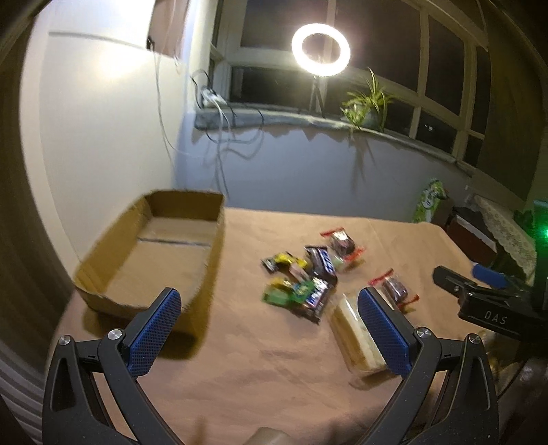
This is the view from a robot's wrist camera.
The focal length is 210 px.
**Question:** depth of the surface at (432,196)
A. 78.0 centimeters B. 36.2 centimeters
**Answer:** A.

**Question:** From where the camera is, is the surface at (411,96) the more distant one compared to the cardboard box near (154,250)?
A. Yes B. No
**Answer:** A.

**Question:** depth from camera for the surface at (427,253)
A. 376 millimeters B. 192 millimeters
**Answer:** A.

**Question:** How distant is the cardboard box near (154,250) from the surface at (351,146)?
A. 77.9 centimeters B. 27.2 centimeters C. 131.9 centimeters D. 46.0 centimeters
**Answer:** A.

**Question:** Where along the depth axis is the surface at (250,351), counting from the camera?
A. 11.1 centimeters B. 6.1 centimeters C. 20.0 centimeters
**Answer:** C.

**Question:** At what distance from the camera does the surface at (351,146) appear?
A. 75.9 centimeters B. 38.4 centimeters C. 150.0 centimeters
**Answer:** A.

